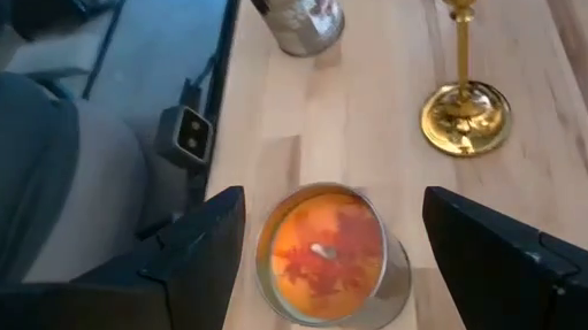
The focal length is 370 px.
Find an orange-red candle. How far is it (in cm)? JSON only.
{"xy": [328, 245], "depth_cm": 21.4}
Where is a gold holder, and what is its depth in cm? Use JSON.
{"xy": [466, 112], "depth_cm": 28.2}
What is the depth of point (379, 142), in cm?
31.3
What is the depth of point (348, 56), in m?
0.368
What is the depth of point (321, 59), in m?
0.380
